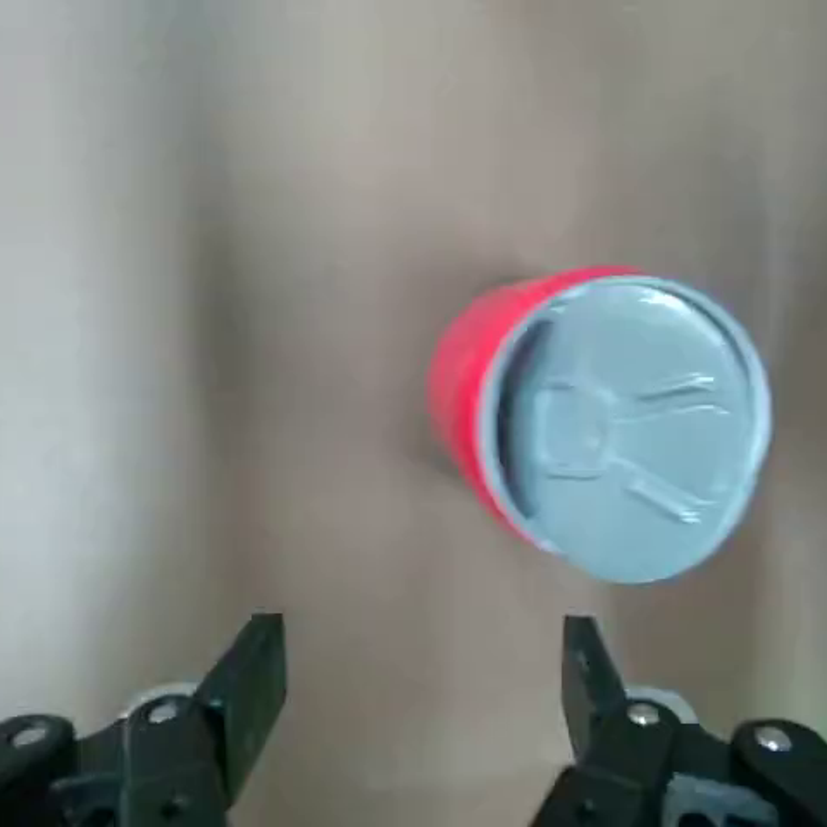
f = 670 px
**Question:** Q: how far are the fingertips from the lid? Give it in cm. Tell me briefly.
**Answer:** It's 24.9 cm.

